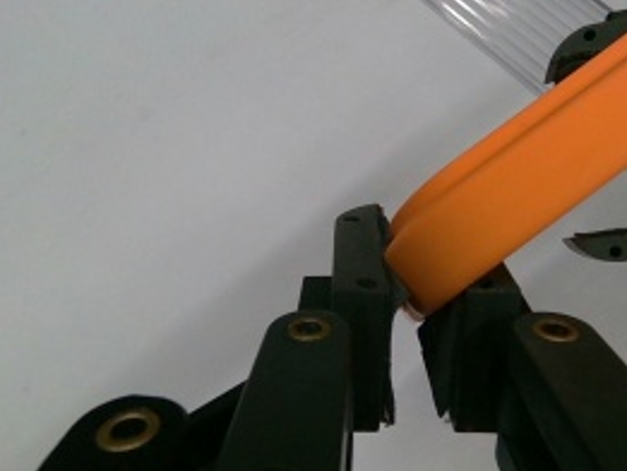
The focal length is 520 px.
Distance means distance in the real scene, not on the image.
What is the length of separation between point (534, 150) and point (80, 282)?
0.794 ft

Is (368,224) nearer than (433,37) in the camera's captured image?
Yes

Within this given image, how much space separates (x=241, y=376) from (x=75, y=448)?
19.6 cm

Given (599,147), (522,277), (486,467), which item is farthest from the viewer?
(522,277)

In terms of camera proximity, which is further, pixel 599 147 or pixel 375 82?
pixel 375 82

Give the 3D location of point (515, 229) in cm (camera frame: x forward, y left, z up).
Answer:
(8.5, -3.4, 0.1)

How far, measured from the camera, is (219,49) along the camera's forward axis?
1.068 feet

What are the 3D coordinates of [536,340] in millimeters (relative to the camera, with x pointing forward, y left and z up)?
(71, -32, -15)

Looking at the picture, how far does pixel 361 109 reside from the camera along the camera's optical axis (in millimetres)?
309

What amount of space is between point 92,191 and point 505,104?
9.47 inches

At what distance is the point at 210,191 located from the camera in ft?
0.947

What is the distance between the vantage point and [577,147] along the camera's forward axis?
8.1 cm

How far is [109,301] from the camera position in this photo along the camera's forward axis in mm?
265

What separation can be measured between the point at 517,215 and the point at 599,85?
0.079 ft

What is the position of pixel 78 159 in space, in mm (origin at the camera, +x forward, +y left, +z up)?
(297, 125, 40)

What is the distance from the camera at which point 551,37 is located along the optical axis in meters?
0.328

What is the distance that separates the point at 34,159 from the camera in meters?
0.297

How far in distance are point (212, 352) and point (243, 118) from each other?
13.3cm

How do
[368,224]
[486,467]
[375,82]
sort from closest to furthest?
1. [368,224]
2. [486,467]
3. [375,82]

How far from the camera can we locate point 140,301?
265 millimetres

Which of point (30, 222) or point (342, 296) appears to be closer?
point (342, 296)

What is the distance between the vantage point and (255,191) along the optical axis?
28.8 cm

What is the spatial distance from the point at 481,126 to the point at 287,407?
0.910 ft
